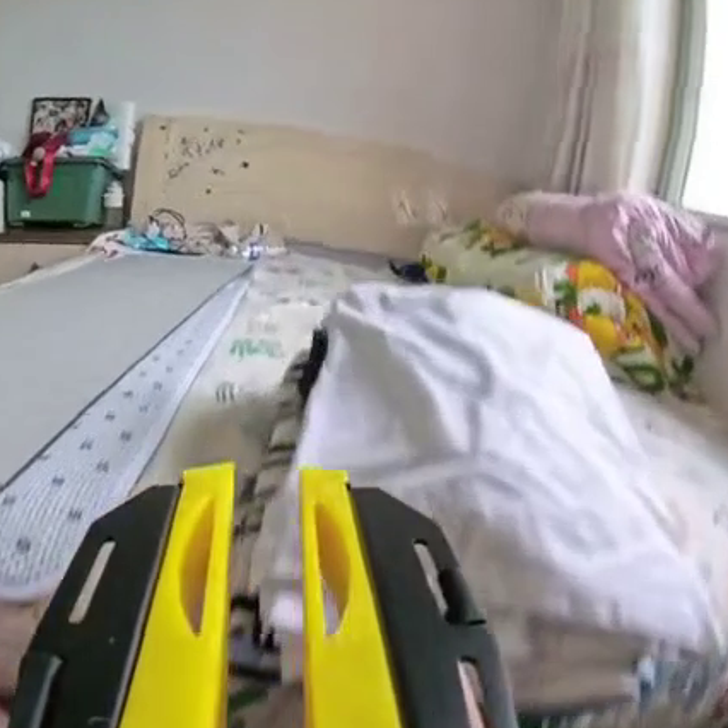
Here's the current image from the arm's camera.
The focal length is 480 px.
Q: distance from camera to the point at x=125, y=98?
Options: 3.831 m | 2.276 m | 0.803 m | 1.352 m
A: 2.276 m
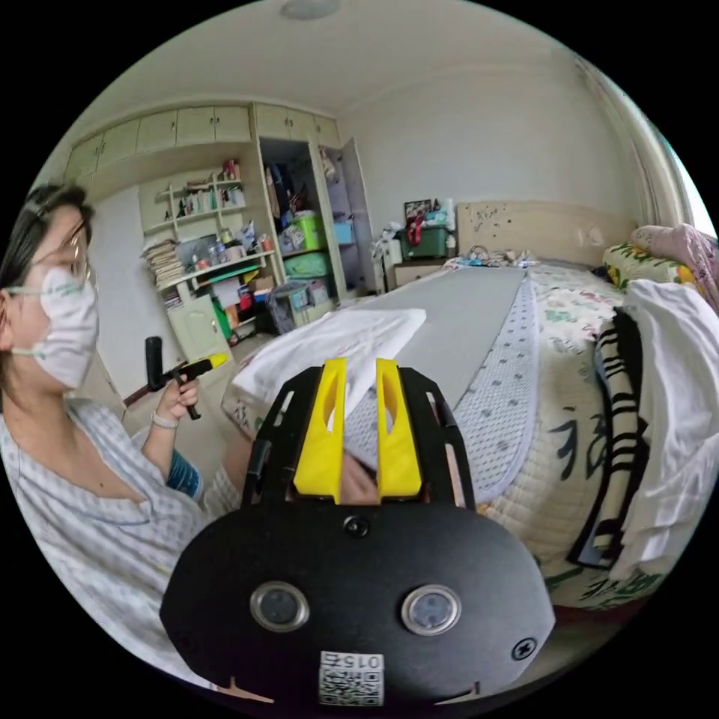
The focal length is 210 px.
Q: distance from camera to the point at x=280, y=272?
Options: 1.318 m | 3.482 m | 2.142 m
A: 2.142 m
